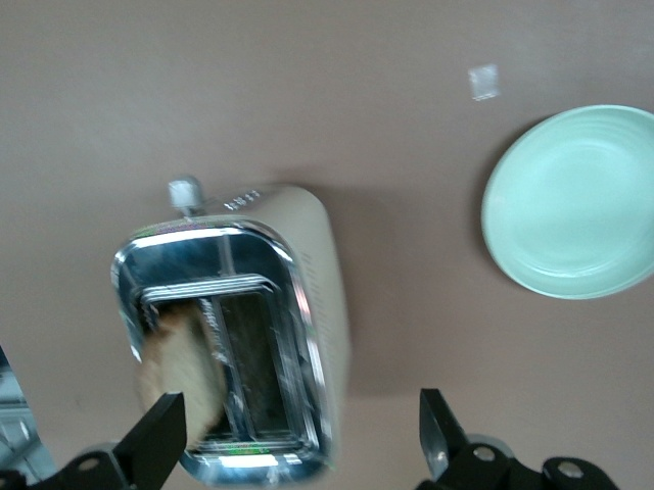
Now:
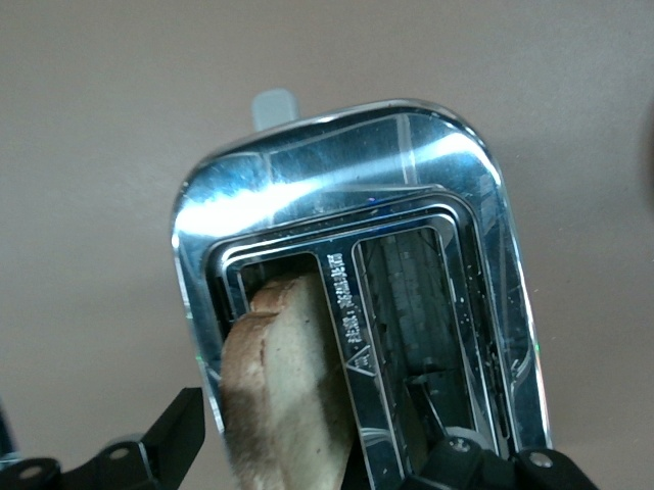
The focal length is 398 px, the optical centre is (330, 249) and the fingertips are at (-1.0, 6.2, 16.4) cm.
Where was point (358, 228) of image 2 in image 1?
[218, 289]
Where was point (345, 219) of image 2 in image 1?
[211, 285]
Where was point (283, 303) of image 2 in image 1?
[176, 326]
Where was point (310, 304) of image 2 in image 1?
[190, 327]
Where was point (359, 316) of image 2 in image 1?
[219, 333]
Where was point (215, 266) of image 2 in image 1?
[139, 299]
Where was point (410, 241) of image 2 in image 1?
[251, 296]
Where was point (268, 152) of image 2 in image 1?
[167, 245]
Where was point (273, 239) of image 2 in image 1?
[172, 291]
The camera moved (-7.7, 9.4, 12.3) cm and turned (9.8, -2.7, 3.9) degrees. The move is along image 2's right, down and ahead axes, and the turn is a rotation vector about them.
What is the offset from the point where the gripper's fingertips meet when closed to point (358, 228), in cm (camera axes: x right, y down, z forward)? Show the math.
In image 1: (218, 289)
Lens distortion: small
Without the rotation = (218, 289) rotated by (-9.8, 2.7, -3.9) degrees = (240, 366)
Parallax in y = 366 - 228 = 138 px
Pixels from centre = 366 - 249 = 117 px
Depth = (focal length × move down - pixels from centre × move ahead) / parallax = (398 × 9.4 - 117 × 12.3) / 138 = (3741.2 - 1439.1) / 138 = 2302.1 / 138 = 16.7 cm
Right of the camera = (x - centre x) × depth / focal length = (358 - 330) × 16.7 / 398 = 1.2 cm
Down from the camera = (y - centre y) × depth / focal length = (228 - 249) × 16.7 / 398 = -0.9 cm
From the fingertips = (right, down, depth) - fingertips = (1.2, -0.9, 16.7) - (-1.0, 6.2, 16.4) = (2.2, -7.1, 0.3) cm
Between the fingers? no
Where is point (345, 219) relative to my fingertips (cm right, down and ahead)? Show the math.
In image 1: (211, 285)
Lens distortion: small
Without the rotation = (211, 285) rotated by (-9.8, 2.7, -3.9) degrees = (233, 362)
Parallax in y = 362 - 219 = 143 px
Pixels from centre = 362 - 249 = 113 px
Depth = (focal length × move down - pixels from centre × move ahead) / parallax = (398 × 9.4 - 113 × 12.3) / 143 = (3741.2 - 1389.9) / 143 = 2351.3 / 143 = 16.4 cm
Right of the camera = (x - centre x) × depth / focal length = (345 - 330) × 16.4 / 398 = 0.6 cm
Down from the camera = (y - centre y) × depth / focal length = (219 - 249) × 16.4 / 398 = -1.2 cm
From the fingertips = (right, down, depth) - fingertips = (0.6, -1.2, 16.4) - (-1.0, 6.2, 16.4) = (1.6, -7.4, 0.0) cm
Between the fingers? no
